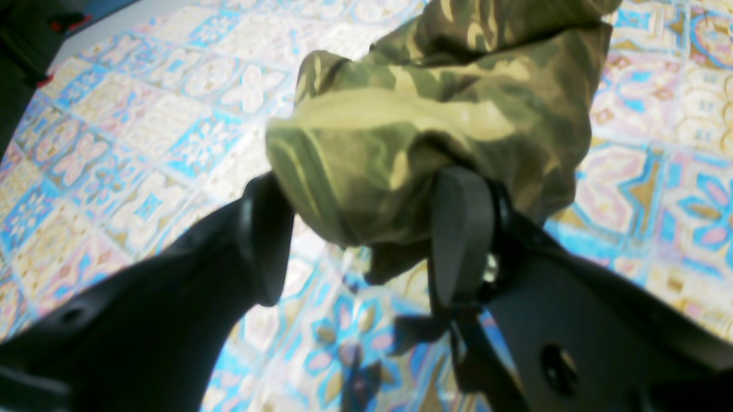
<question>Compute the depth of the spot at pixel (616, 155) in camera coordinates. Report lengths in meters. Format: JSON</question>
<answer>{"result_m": 0.217}</answer>
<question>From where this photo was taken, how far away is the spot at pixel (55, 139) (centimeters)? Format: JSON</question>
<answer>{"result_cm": 50.8}</answer>
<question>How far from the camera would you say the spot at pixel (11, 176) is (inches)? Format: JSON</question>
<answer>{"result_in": 19.2}</answer>
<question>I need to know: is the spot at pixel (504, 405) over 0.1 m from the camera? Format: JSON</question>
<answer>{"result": true}</answer>
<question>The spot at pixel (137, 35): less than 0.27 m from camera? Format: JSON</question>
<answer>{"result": false}</answer>
